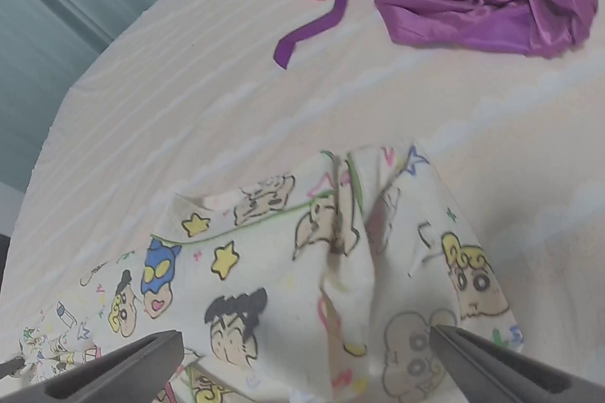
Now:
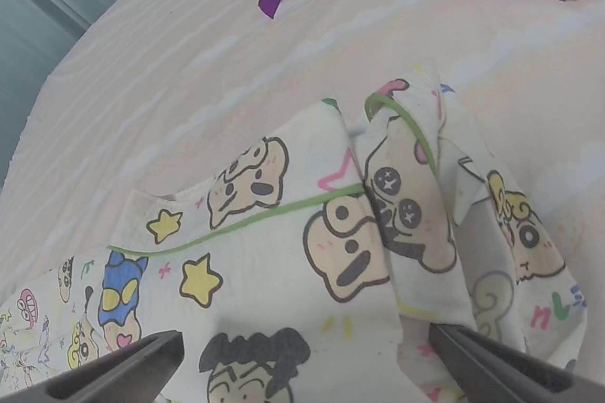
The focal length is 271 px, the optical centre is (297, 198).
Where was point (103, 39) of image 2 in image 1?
[126, 60]
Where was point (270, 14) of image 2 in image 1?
[283, 66]
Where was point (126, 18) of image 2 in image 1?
[148, 41]
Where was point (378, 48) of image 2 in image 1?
[375, 110]
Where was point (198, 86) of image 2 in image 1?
[221, 129]
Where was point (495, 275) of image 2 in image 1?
[444, 311]
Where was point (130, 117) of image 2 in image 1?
[157, 149]
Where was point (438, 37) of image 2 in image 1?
[427, 101]
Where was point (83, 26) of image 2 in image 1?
[103, 40]
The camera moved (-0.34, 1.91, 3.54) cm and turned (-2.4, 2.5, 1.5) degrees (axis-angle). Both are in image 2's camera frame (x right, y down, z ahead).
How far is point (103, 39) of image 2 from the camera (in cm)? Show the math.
Same point in image 1: (126, 60)
Lens distortion: too large to triangulate
Estimated depth ≈ 53.7 cm
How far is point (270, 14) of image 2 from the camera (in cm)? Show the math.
Same point in image 1: (283, 66)
Lens distortion: too large to triangulate
Estimated depth ≈ 20.6 cm
